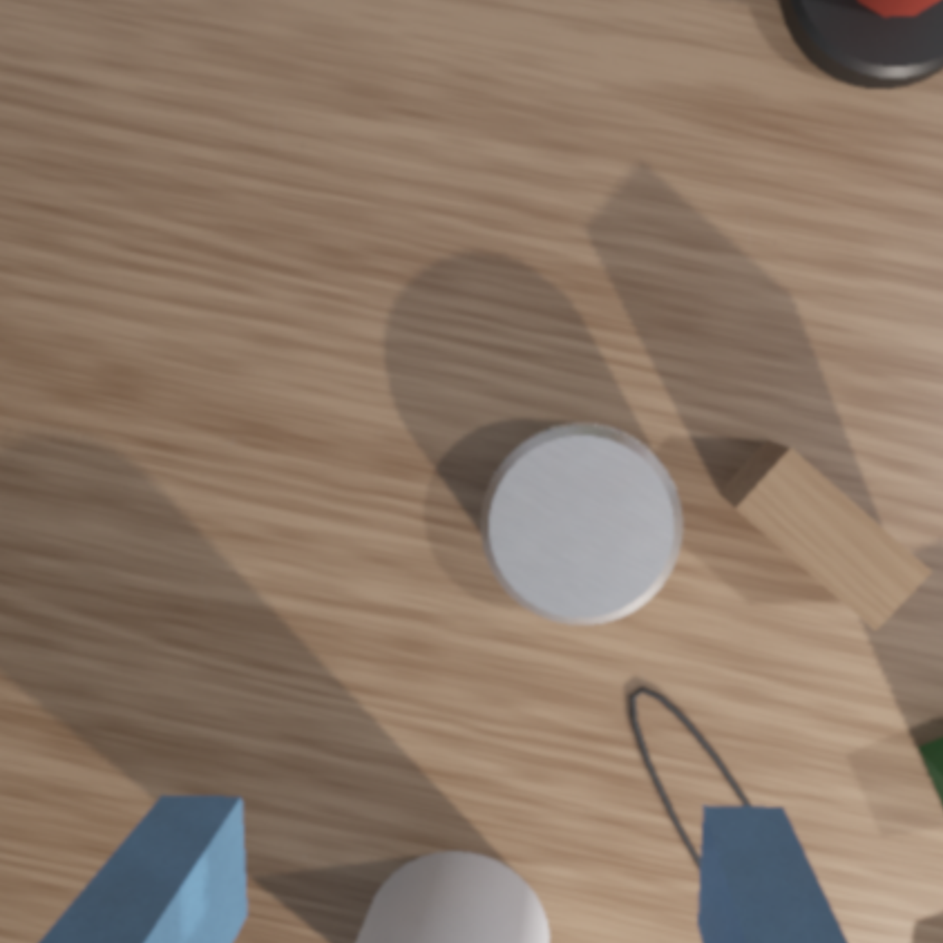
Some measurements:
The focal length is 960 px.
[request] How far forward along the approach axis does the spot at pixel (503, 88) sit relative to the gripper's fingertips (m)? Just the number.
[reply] 0.32
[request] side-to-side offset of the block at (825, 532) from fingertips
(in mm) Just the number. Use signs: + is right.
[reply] 119
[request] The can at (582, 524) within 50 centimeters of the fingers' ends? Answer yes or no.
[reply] Yes.
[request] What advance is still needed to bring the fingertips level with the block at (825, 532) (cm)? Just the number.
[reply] 25
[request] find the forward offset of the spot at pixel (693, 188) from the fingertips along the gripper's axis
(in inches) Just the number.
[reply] 12
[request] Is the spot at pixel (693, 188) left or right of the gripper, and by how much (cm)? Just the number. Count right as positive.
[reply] 7
